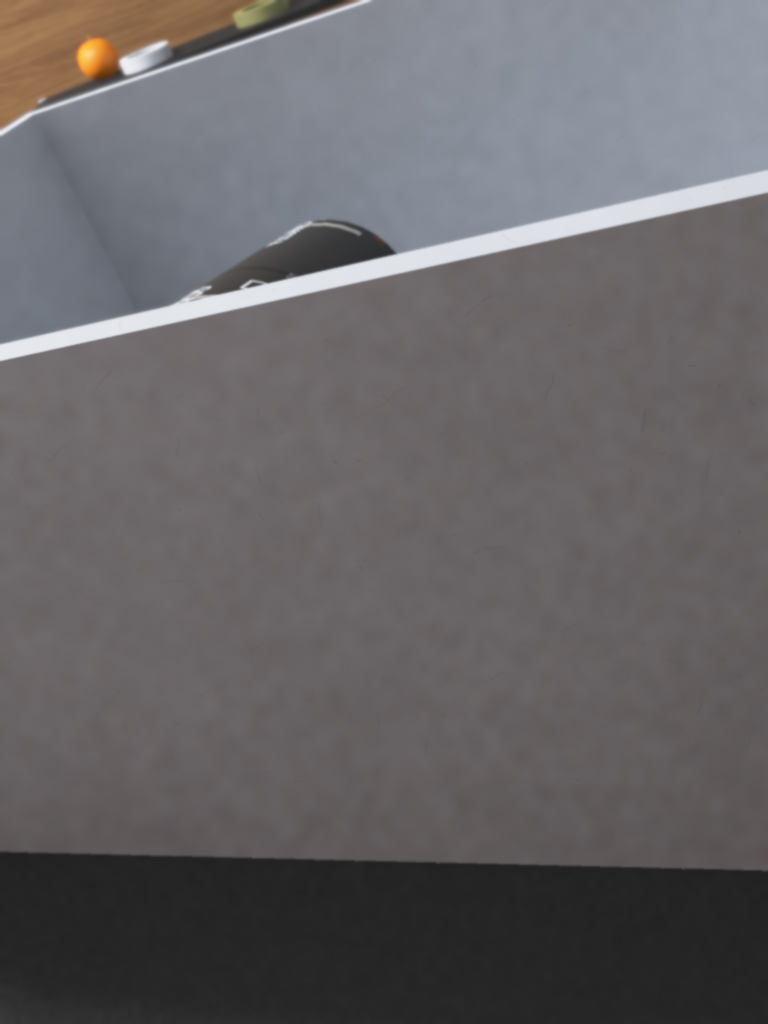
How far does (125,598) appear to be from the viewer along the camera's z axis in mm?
219

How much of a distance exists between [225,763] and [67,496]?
9.2 cm

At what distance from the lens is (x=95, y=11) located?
2407 mm

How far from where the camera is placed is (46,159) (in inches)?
18.40

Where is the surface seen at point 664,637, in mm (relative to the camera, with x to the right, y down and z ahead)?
(56, 25, 189)

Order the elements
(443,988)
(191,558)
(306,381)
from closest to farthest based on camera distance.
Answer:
(306,381), (191,558), (443,988)

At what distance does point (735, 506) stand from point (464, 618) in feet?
0.197

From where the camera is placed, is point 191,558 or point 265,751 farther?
point 265,751

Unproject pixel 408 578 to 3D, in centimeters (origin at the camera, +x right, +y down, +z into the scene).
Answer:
(0.5, 1.4, 19.4)

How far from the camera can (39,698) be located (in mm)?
254

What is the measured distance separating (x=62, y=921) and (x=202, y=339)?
0.682 ft

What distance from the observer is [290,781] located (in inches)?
9.95

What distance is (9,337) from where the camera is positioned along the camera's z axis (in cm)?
43.0

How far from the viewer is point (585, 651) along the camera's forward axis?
19.7cm

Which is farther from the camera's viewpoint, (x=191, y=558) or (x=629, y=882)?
(x=629, y=882)

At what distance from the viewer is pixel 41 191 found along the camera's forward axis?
461mm

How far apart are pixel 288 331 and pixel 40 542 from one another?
0.087 metres

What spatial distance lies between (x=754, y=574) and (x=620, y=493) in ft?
0.099

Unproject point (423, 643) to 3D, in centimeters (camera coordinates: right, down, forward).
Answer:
(0.9, 2.9, 20.6)

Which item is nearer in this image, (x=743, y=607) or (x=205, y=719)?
(x=743, y=607)

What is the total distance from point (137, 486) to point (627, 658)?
107 millimetres

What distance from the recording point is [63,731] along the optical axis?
0.262 metres

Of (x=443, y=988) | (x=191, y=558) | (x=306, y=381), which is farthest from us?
(x=443, y=988)
